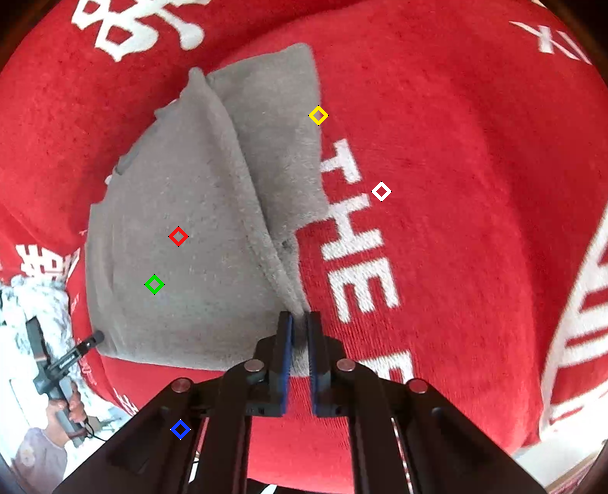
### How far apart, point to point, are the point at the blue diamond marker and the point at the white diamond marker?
12.7cm

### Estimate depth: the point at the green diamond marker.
16.2cm

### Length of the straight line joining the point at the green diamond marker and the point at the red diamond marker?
5.0cm

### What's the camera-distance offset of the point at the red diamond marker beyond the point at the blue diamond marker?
10.6cm

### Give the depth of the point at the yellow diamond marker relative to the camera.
12.2cm

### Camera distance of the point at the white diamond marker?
11.2cm

